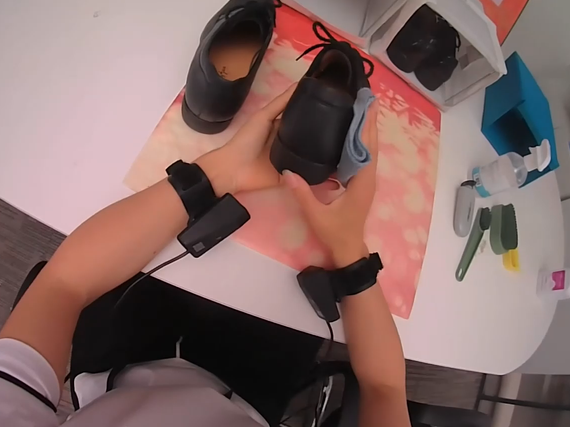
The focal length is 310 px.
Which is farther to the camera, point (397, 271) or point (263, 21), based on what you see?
point (397, 271)

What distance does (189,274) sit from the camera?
32.7cm

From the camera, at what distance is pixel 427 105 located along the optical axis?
0.562 meters

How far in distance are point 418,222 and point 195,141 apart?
1.191ft

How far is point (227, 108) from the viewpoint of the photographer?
33.7 cm

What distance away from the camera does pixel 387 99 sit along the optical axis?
20.39 inches

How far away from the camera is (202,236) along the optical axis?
11.53 inches

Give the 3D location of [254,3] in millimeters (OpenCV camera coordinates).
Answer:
(-32, -261, 316)

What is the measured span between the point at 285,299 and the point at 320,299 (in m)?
0.043

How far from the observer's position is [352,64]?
1.044ft

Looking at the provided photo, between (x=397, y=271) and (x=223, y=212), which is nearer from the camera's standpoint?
(x=223, y=212)

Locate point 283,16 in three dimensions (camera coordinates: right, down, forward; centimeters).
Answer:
(0.3, -35.4, 47.0)

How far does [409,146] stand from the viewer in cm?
50.3

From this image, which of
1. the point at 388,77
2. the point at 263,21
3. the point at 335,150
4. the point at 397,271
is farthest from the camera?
the point at 388,77

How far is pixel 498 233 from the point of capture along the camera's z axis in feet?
1.814

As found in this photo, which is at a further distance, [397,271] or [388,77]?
[388,77]

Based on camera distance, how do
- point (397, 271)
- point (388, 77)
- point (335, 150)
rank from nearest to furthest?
1. point (335, 150)
2. point (397, 271)
3. point (388, 77)

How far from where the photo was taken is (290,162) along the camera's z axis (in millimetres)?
293

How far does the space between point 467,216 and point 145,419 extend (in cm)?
58.7

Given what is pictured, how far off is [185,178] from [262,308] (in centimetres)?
17.3

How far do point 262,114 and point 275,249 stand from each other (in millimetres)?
161

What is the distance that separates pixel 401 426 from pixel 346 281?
0.688 ft

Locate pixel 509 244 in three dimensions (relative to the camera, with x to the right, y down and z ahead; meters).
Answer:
(0.491, 0.064, 0.533)
